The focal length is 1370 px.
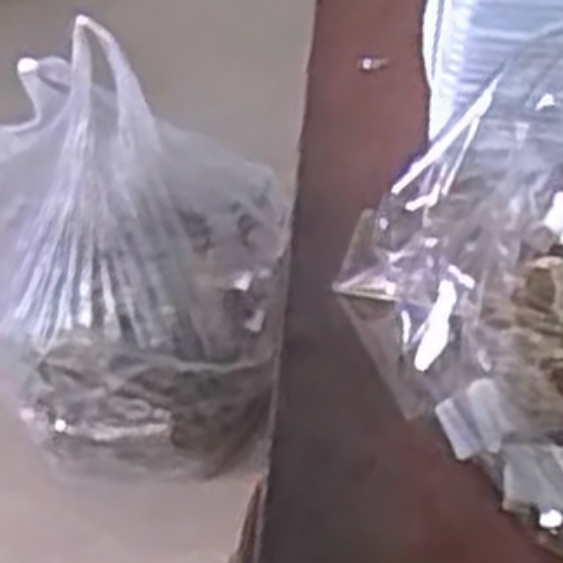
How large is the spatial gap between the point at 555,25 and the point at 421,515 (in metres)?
0.19

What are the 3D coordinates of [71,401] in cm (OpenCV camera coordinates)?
(-19.7, 11.2, 129.7)

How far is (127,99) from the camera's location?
1297 millimetres

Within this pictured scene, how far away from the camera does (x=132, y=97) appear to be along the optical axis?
1.31 metres

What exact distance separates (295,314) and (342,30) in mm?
182

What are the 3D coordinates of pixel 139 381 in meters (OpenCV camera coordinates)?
(-0.133, 0.094, 1.293)

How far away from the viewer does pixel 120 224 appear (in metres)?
1.28

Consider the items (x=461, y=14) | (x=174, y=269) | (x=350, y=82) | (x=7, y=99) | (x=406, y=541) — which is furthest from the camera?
(x=7, y=99)

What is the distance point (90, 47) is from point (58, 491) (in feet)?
1.37

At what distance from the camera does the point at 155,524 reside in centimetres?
129.4

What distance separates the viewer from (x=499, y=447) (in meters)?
0.43

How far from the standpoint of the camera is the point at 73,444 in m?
1.32

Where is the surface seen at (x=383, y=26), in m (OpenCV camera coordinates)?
(0.048, -0.119, 0.638)

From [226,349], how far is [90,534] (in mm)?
211

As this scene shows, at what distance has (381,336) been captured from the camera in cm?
48.1

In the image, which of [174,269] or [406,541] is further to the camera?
[174,269]

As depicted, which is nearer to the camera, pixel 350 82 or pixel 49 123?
pixel 350 82

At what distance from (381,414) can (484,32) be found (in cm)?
15.2

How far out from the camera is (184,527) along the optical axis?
4.270 ft

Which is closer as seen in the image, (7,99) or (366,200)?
(366,200)

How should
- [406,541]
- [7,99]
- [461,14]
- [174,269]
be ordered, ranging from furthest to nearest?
[7,99], [174,269], [461,14], [406,541]

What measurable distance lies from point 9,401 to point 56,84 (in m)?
0.31

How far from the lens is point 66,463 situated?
132.1cm
